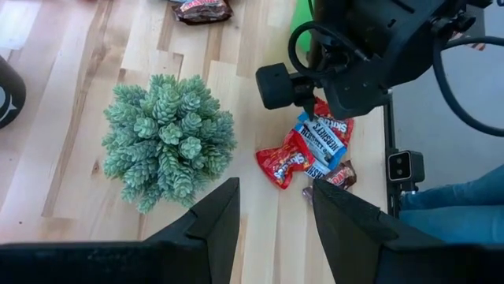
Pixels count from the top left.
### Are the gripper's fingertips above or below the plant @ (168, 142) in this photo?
Below.

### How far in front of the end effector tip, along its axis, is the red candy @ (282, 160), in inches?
9.9 in.

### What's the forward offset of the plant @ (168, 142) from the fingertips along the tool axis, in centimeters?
12.9 cm.

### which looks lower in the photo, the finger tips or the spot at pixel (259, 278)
The spot at pixel (259, 278).

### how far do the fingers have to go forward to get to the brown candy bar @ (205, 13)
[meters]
0.372 m.

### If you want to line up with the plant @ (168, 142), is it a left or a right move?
Left.

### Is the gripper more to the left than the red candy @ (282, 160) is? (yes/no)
Yes.

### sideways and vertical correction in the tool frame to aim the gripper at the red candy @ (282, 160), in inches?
Right: 1.2 in, down: 3.8 in.

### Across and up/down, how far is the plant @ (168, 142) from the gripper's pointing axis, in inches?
Left: 3.6 in, down: 1.0 in.

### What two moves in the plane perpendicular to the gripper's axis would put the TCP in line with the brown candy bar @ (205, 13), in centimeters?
Left: 9.1 cm, up: 11.6 cm.

